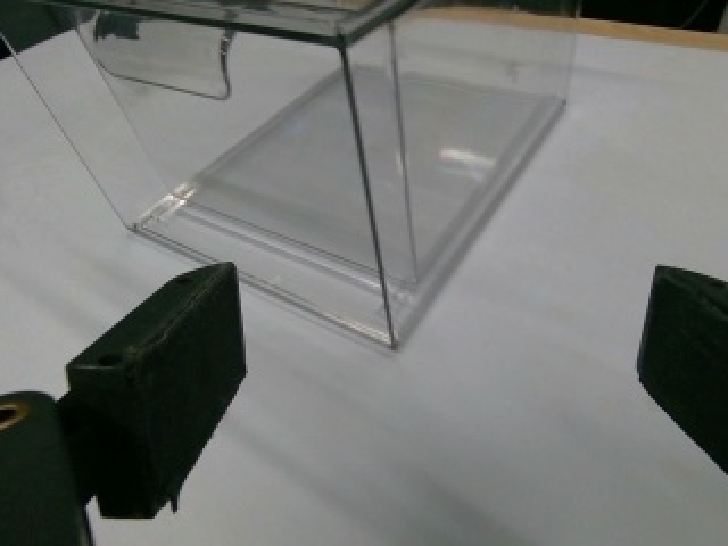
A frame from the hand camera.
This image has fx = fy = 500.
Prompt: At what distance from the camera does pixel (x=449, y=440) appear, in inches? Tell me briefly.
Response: Seen from the camera, pixel (x=449, y=440) lies at a depth of 6 in.

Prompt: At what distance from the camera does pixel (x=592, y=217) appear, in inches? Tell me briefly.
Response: Seen from the camera, pixel (x=592, y=217) lies at a depth of 8 in.

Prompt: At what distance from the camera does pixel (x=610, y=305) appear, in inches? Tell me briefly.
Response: Seen from the camera, pixel (x=610, y=305) lies at a depth of 7 in.

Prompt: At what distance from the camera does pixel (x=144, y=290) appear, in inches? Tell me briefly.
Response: Seen from the camera, pixel (x=144, y=290) lies at a depth of 9 in.

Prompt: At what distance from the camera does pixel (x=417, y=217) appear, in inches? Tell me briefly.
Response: Seen from the camera, pixel (x=417, y=217) lies at a depth of 6 in.

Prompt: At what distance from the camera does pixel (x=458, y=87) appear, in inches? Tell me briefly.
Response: Seen from the camera, pixel (x=458, y=87) lies at a depth of 6 in.

